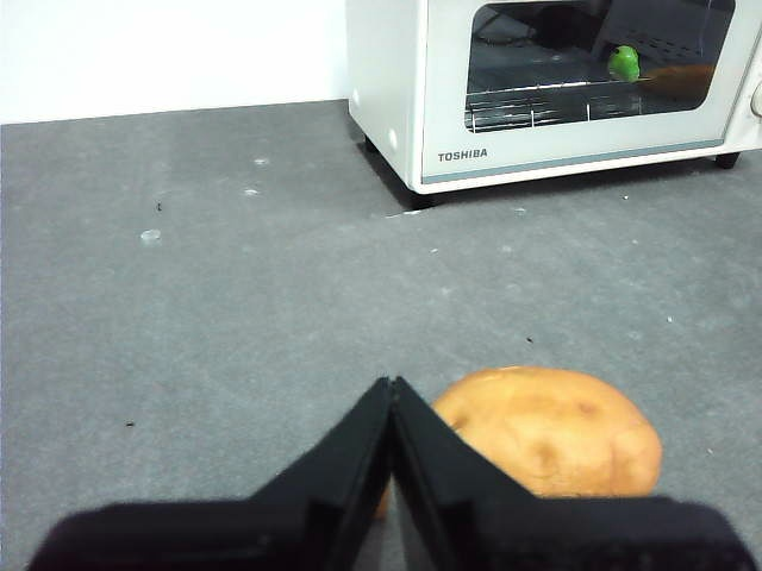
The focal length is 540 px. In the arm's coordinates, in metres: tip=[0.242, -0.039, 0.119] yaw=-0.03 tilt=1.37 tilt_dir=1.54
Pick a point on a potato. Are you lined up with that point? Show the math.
Potato: at (551, 432)
Spot straight below the gripper: below the picture
Error right in the picture ≈ 0.054 m
Error up in the picture ≈ 0.041 m
Picture right, in the arm's axes = (cos(yaw), sin(yaw)) = (cos(-0.03), sin(-0.03)) = (1.000, -0.030)
Picture up, in the arm's axes = (-sin(yaw), cos(yaw)) = (0.030, 1.000)
Move = error right × picture right + error up × picture up = 0.054 × (1.000, -0.030) + 0.041 × (0.030, 1.000) = (0.055, 0.039) m
New position = tip + move = (0.242, -0.039) + (0.055, 0.039) = (0.297, 0.000) m
Length of the move = √(0.055² + 0.039²) = 0.067 m
Lined up (within 0.02 m)? 0.067 ≥ 0.02, so no
